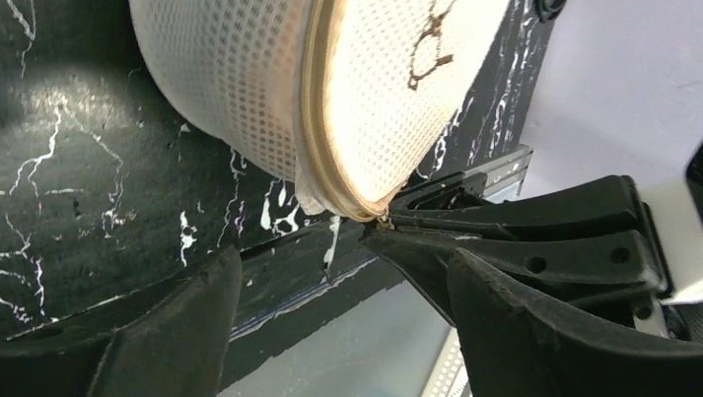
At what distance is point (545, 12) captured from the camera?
58.4cm

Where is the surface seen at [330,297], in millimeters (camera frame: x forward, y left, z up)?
(426, 21, -99)

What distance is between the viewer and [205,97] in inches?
6.99

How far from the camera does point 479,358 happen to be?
0.113m

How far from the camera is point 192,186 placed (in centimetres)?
25.9

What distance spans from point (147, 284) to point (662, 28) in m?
0.707

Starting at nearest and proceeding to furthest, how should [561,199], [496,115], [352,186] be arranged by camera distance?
[352,186], [561,199], [496,115]

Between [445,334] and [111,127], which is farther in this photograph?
[445,334]

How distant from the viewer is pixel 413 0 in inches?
6.08

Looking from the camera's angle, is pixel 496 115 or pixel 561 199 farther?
pixel 496 115

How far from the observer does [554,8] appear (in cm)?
59.6

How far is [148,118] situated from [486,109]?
445 millimetres

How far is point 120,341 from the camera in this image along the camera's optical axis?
0.072 m

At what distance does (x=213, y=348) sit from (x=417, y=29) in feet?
0.443

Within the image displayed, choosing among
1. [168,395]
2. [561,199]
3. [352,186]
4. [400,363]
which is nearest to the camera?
[168,395]

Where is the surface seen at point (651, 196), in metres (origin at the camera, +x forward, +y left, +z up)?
(0.201, -0.143, 0.001)

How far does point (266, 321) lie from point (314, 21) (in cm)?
28.8

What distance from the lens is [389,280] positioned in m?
0.519

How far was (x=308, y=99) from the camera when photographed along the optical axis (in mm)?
145

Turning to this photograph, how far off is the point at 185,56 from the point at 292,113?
0.185 ft

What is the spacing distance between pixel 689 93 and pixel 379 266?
1.641ft

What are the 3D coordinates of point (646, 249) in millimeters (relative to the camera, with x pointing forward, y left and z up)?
(174, -121, -21)

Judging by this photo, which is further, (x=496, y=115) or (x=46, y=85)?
(x=496, y=115)
